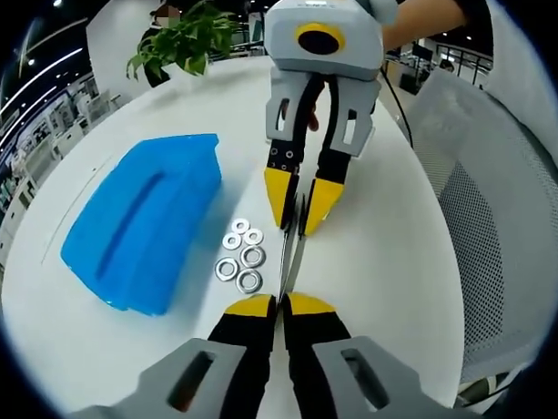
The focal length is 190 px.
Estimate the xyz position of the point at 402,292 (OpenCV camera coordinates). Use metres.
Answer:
(0.095, 0.064, 0.115)

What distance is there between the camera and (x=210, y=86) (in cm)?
54.2

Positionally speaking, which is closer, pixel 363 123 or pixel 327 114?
pixel 363 123

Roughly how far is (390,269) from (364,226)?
0.045m

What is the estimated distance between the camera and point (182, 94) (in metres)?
0.523

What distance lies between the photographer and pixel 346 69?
0.320ft

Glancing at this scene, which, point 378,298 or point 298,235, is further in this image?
point 298,235

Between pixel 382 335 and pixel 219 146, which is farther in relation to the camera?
pixel 219 146

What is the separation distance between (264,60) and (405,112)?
1129 millimetres

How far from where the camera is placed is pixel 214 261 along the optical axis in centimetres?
14.2

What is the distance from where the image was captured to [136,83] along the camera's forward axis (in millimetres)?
1706

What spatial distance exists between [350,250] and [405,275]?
5.4 centimetres

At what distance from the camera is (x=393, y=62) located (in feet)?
10.525

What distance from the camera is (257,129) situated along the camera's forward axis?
0.908 ft

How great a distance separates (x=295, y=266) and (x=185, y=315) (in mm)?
92

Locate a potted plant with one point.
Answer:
(187, 38)

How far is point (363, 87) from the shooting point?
0.109 m

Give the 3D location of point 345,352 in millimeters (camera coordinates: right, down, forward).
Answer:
(23, 50, 50)

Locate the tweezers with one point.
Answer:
(290, 252)
